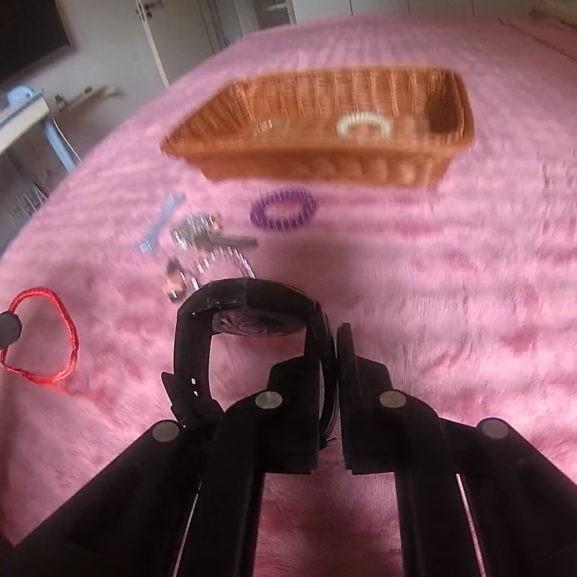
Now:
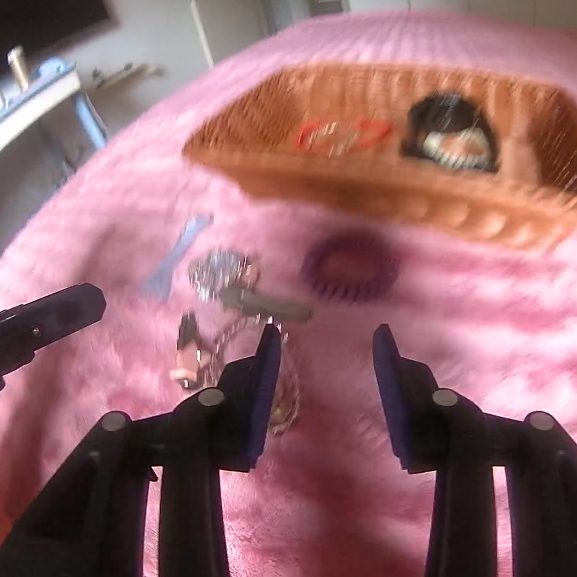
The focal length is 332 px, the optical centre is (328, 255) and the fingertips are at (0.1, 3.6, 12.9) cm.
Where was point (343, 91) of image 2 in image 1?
[279, 95]
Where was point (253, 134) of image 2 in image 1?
[211, 133]
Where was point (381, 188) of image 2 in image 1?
[298, 155]
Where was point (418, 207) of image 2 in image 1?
[328, 166]
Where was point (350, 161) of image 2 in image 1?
[277, 138]
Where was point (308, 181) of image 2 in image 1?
[251, 160]
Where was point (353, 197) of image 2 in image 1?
[284, 168]
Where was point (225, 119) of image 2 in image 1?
[188, 124]
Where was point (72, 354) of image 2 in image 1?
[82, 306]
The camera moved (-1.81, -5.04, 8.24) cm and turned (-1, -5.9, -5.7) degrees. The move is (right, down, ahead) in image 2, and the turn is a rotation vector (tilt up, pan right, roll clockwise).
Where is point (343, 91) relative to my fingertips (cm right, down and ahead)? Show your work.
Match in image 1: (279, 95)
Lens distortion: too large to triangulate
Depth by eye ≈ 30.6 cm
Right of the camera ≈ 1.5 cm
Down from the camera ≈ -16.7 cm
From the fingertips = (right, down, depth) − fingertips = (1.5, -16.7, 30.6) − (0.1, 3.6, 12.9) = (1.4, -20.3, 17.7) cm
Between the fingers? no
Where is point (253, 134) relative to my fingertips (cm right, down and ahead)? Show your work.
Match in image 1: (211, 133)
Lens distortion: too large to triangulate
Depth by eye ≈ 27.3 cm
Right of the camera ≈ -6.6 cm
Down from the camera ≈ -10.7 cm
From the fingertips = (right, down, depth) − fingertips = (-6.6, -10.7, 27.3) − (0.1, 3.6, 12.9) = (-6.7, -14.3, 14.4) cm
Between the fingers? no
